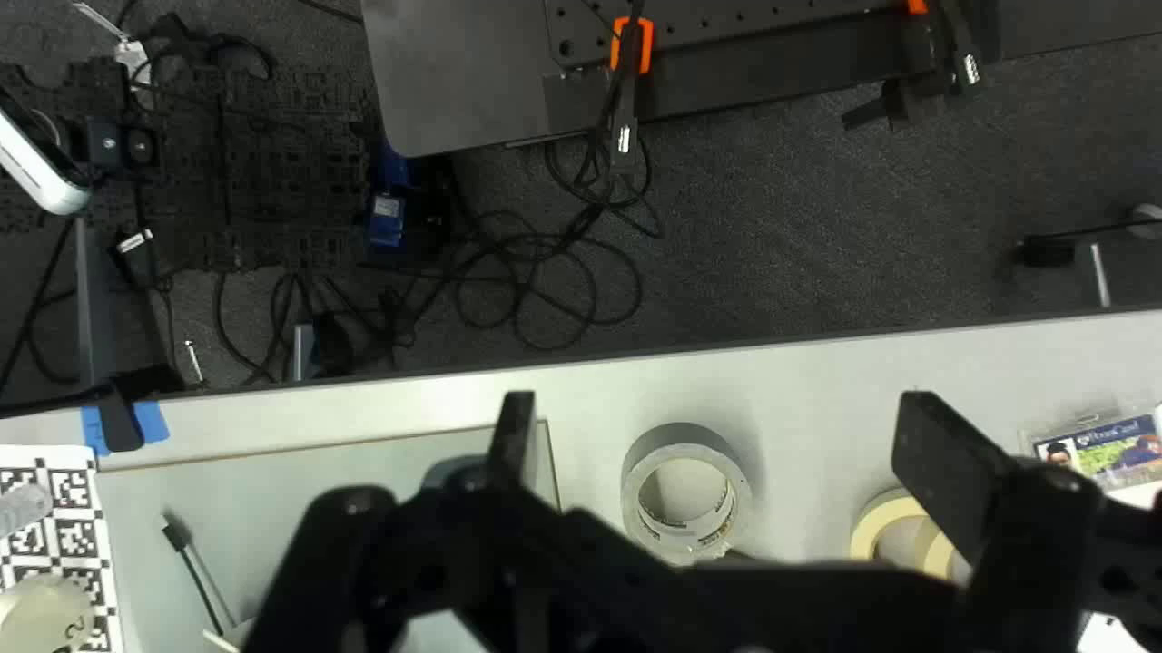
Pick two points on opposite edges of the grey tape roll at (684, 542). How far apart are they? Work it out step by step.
Real size: about 10.1 cm
Opposite edges: (622, 493), (751, 493)
Size in the image = 751 - 622 = 129 px
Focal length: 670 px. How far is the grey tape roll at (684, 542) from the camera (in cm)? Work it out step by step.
Distance = focal length * real size / size in the image = 670 * 10.1 / 129 = 52.5 cm
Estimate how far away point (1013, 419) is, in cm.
54.3
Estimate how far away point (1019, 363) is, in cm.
53.3
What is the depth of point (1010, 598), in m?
0.080
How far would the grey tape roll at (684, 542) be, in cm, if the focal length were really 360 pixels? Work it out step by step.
Distance = focal length * real size / size in the image = 360 * 10.1 / 129 = 28.2 cm
